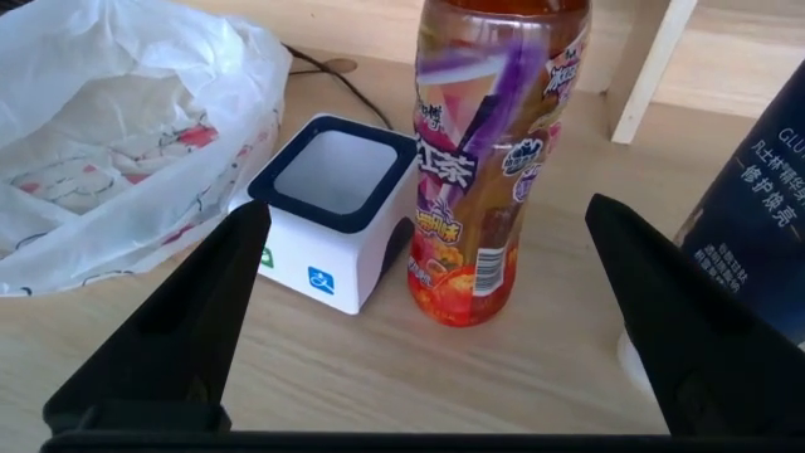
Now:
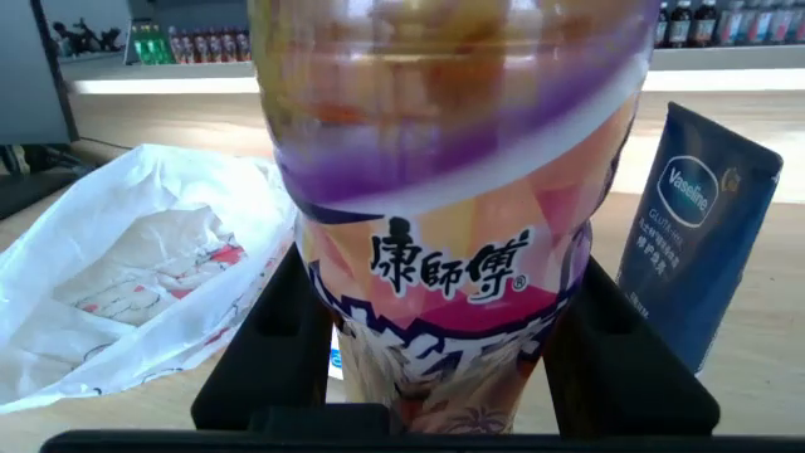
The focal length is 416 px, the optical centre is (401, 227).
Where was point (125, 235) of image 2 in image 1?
[75, 102]
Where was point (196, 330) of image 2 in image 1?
[150, 227]
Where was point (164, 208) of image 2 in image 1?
[122, 72]
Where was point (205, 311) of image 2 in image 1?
[161, 204]
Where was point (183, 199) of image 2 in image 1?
[143, 62]
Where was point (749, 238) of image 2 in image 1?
out of view
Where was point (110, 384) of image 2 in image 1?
[41, 284]
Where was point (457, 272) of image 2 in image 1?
moved
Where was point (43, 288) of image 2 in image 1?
out of view
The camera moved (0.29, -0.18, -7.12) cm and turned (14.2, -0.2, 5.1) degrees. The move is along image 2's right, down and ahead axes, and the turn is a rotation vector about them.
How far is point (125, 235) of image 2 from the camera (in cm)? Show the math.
Same point in image 1: (75, 102)
Lens distortion: small
With the camera's turn undone = (75, 102) rotated by (-14.2, 0.2, -5.1) degrees = (83, 237)
Parallax in x = 83 - 125 = -42 px
Pixels from centre = 83 - 401 = -318 px
Depth = (focal length · move right - pixels from centre · move ahead) / parallax = (416 · 0.29 - (-318) · (-7.12)) / (-42) = (120.64 - 2264.16) / (-42) = -2143.52 / (-42) = 51.0 cm
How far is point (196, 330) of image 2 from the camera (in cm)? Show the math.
Same point in image 1: (150, 227)
Lens distortion: small
With the camera's turn undone = (150, 227) rotated by (-14.2, 0.2, -5.1) degrees = (148, 356)
Parallax in x = 148 - 196 = -48 px
Pixels from centre = 148 - 401 = -253 px
Depth = (focal length · move right - pixels from centre · move ahead) / parallax = (416 · 0.29 - (-253) · (-7.12)) / (-48) = (120.64 - 1801.36) / (-48) = -1680.72 / (-48) = 35.0 cm
